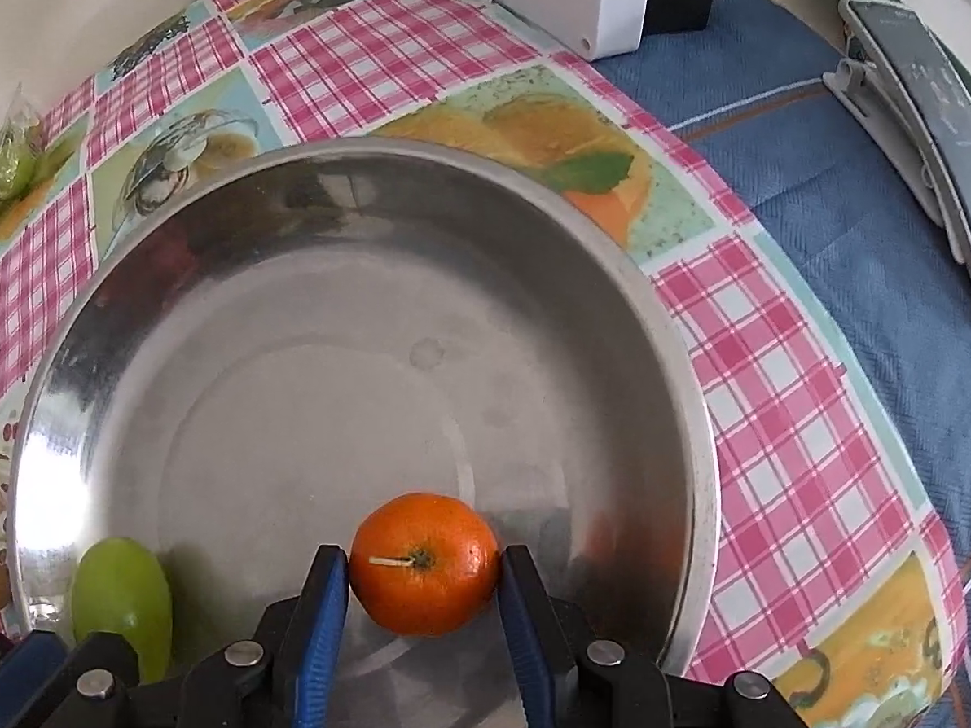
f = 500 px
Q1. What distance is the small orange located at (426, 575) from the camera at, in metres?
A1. I'd estimate 0.111 metres.

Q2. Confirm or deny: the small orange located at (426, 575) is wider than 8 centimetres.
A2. No.

